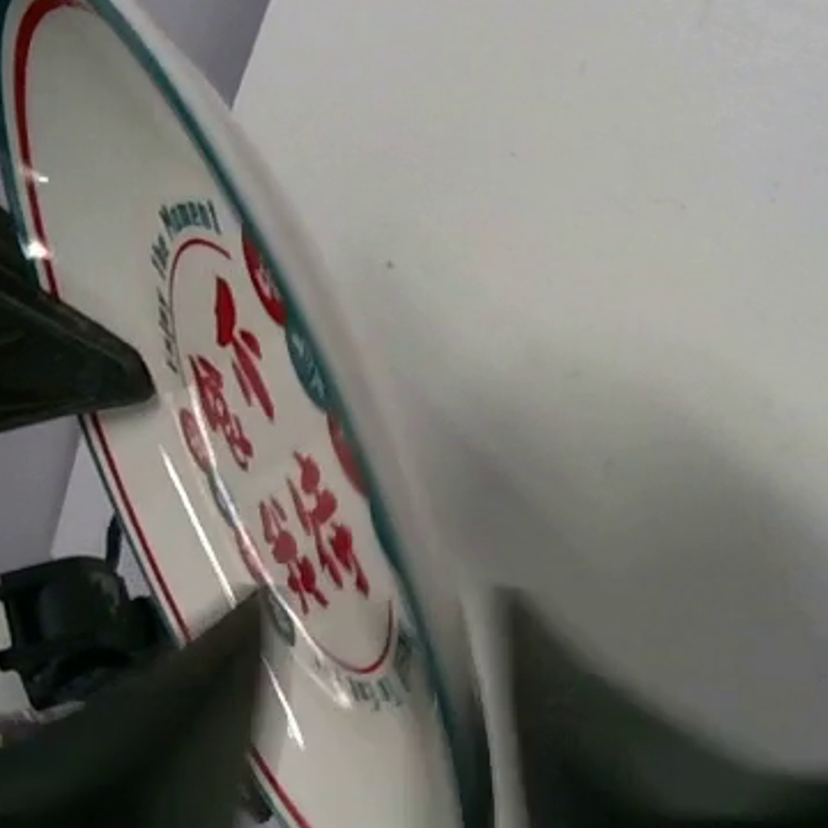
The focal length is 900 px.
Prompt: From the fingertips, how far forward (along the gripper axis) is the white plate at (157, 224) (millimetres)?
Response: 80 millimeters

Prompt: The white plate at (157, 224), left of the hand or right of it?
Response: left

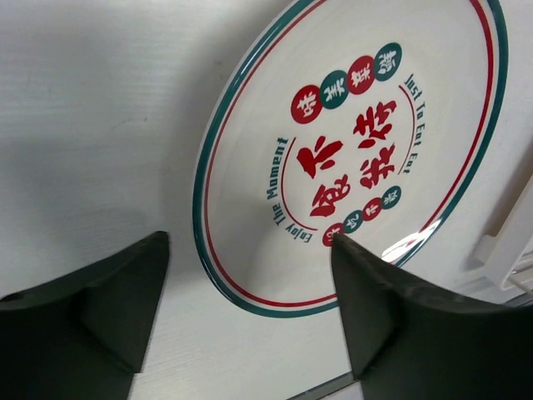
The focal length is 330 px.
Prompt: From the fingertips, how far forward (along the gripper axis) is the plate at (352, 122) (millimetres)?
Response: 66 millimeters

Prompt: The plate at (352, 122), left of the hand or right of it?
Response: right

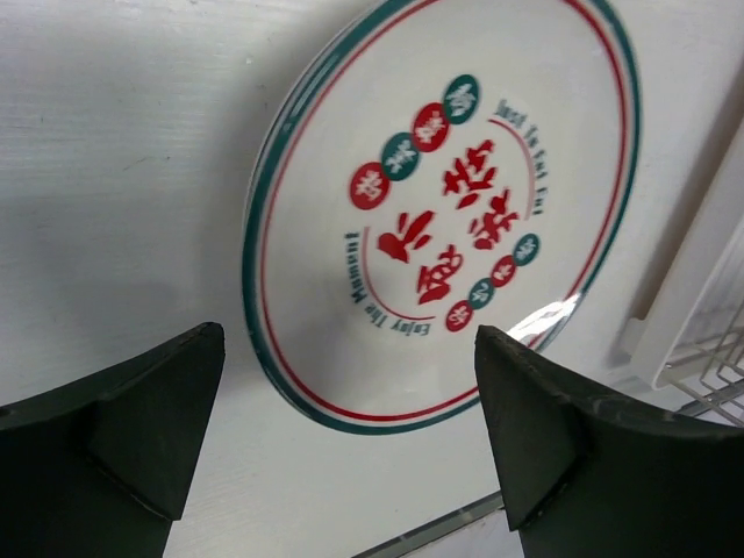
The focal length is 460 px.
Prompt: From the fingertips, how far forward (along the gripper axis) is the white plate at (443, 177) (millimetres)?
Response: 74 millimeters

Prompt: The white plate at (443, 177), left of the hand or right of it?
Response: right

